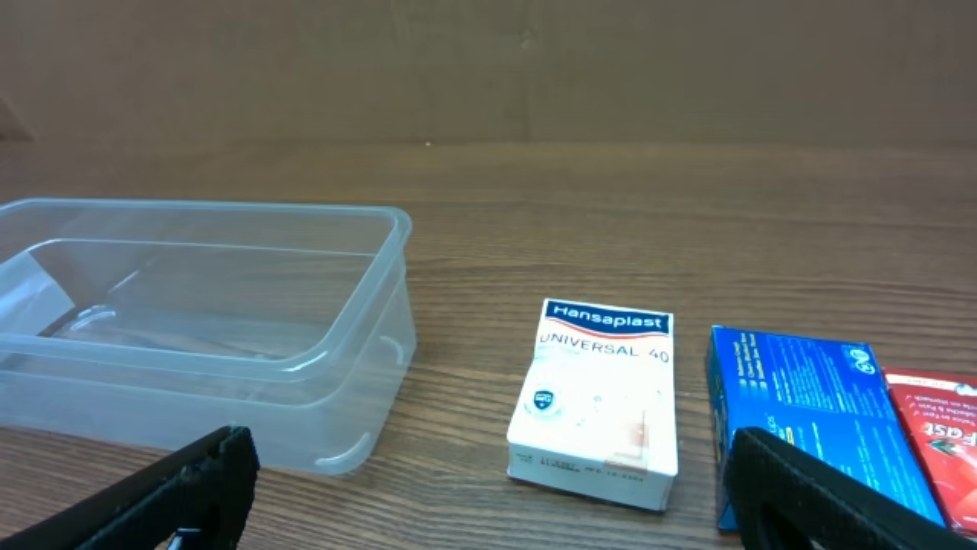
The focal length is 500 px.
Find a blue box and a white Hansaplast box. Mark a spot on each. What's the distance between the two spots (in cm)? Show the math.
Blue box: at (817, 428), depth ≈ 23.2 cm
White Hansaplast box: at (599, 401), depth ≈ 25.0 cm
Offset in the image plane ≈ 10.0 cm
Depth offset = 25.0 − 23.2 = 1.8 cm
Straight-line distance = √(offset in the image plane² + depth offset²) = √(10.0² + 1.8²) = 10.2 cm
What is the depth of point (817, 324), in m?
0.328
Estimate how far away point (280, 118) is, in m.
0.678
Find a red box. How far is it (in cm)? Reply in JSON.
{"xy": [935, 436], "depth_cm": 22.0}
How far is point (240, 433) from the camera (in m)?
0.091
